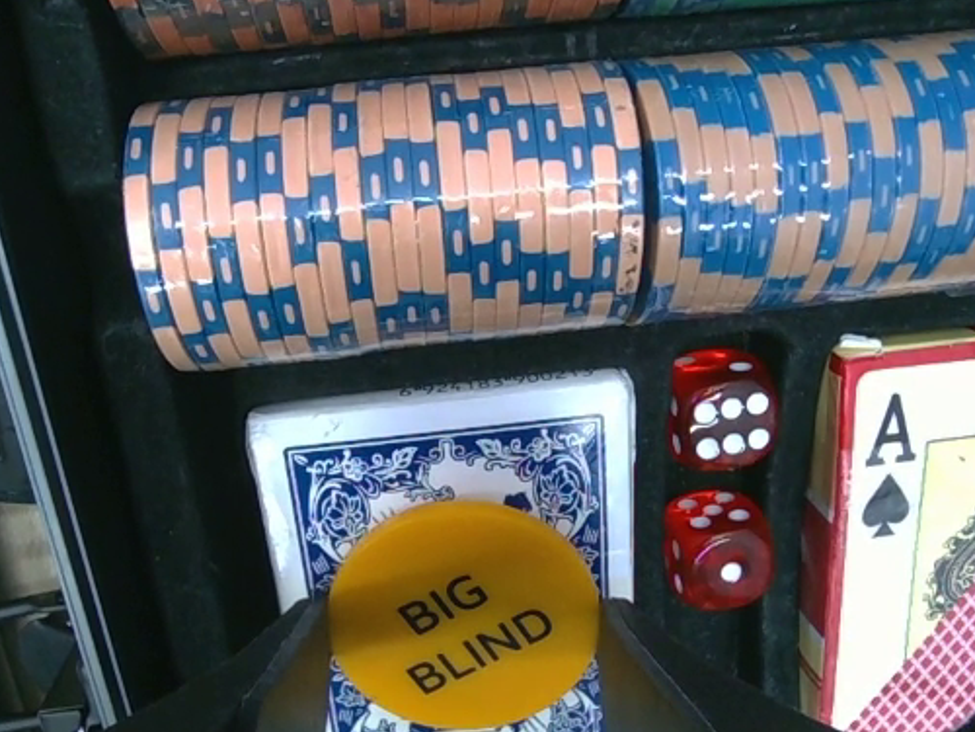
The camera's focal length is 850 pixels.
In the photo, the black case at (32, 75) is found to the left of the gripper.
By my estimate, the yellow disc is 5.7 inches from the camera.
The remaining forward travel before the fingers are even with the black case is 0.9 inches.
